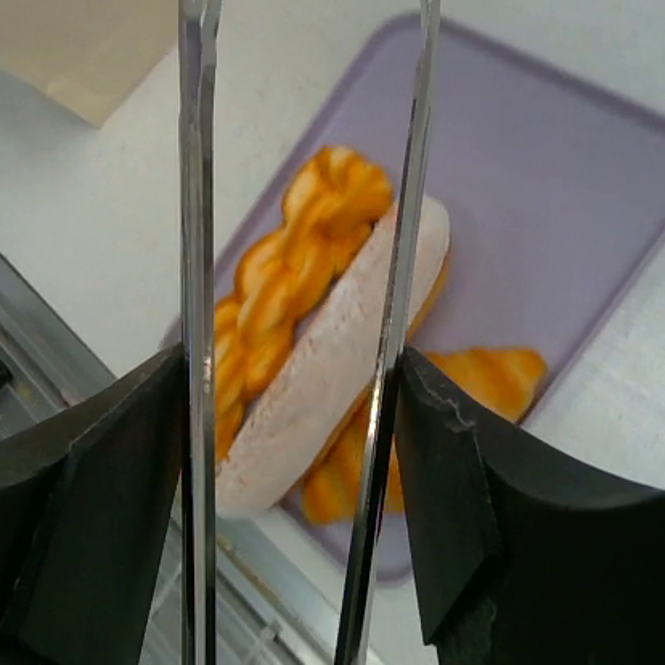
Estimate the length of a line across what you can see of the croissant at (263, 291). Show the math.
Actual size ≈ 5.1 cm
Edge pixels: (236, 273), (302, 316)
Size in the image = sqrt((302 - 236)^2 + (316 - 273)^2) = 79 px
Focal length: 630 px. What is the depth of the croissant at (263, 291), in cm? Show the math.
Distance = focal length * actual size / size in the image = 630 * 5.1 / 79 = 40.7 cm
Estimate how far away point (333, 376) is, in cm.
31.7
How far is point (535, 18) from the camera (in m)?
0.387
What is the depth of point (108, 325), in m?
0.470
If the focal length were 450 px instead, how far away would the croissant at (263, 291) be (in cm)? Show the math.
Distance = focal length * actual size / size in the image = 450 * 5.1 / 79 = 29.1 cm
